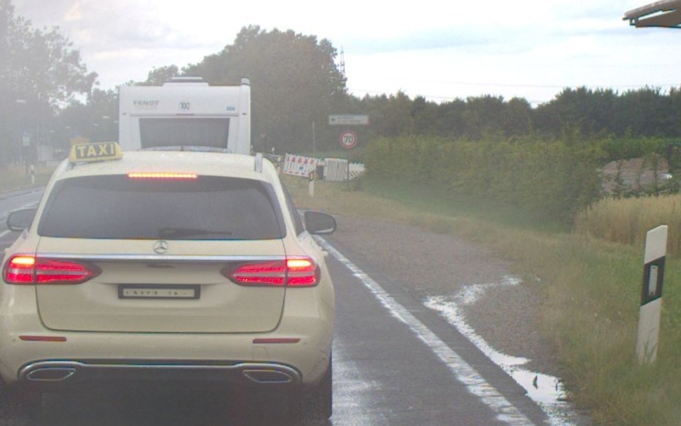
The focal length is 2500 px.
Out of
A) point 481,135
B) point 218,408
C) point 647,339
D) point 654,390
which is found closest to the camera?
point 218,408

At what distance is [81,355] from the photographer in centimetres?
1241

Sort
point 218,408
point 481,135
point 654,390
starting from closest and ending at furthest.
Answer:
point 218,408 < point 654,390 < point 481,135

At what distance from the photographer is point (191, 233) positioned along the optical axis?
12.5 meters

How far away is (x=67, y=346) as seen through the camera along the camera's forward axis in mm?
12447

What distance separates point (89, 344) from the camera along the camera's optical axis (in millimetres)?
12317

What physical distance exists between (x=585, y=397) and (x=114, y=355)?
3697 mm

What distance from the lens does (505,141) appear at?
6817 cm

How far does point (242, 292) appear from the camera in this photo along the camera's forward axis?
41.1 feet

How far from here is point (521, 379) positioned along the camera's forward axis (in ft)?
50.1

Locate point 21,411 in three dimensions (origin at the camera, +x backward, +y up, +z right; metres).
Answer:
(-12.39, -0.98, -1.59)

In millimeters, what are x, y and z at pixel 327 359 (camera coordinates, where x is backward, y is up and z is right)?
(-12538, -730, -66)

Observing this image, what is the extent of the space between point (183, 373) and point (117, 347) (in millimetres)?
358

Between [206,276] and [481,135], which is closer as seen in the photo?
[206,276]

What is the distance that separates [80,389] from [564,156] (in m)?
45.0

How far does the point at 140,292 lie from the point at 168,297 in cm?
16

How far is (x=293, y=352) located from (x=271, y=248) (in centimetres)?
53

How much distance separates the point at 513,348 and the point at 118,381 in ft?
20.5

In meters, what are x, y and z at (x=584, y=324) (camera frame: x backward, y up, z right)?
(-18.99, -0.84, 1.84)

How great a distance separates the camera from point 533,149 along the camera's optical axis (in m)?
61.6

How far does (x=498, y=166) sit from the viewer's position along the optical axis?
70.4 m

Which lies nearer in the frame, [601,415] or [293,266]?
[293,266]

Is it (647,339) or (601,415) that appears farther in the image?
(647,339)
